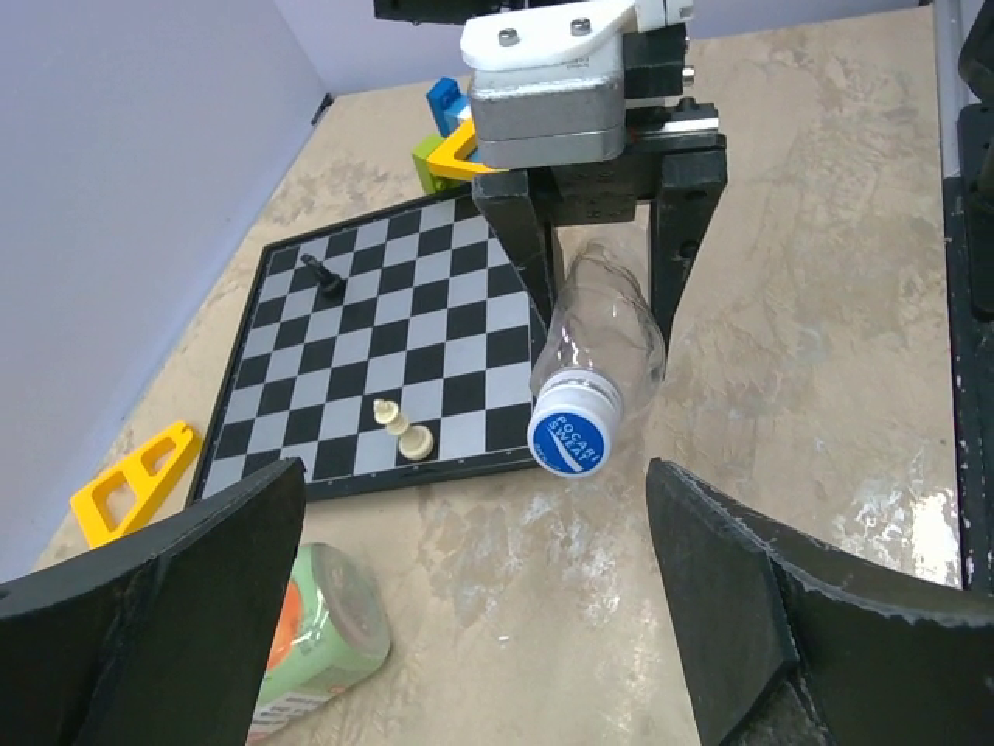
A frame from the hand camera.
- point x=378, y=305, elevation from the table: 0.022 m
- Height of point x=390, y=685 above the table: 0.000 m
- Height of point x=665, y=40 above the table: 0.288 m
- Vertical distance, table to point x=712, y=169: 0.232 m
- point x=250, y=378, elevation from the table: 0.022 m
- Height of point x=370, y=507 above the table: 0.000 m
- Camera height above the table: 0.377 m
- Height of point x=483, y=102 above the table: 0.293 m
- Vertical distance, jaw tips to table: 0.251 m
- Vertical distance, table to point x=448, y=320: 0.022 m
